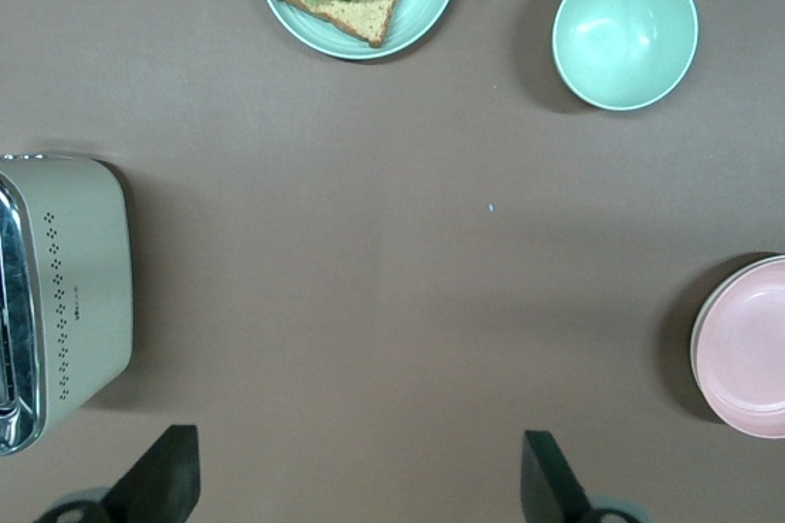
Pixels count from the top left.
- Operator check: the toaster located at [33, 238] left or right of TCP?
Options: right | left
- left
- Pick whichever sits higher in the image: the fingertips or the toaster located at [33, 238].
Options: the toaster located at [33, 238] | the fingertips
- the toaster located at [33, 238]
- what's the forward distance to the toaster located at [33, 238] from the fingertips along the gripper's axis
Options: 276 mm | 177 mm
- 276 mm
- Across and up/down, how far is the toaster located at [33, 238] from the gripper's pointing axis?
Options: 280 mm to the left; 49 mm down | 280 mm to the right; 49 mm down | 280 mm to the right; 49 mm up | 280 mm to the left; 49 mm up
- 280 mm to the left; 49 mm up
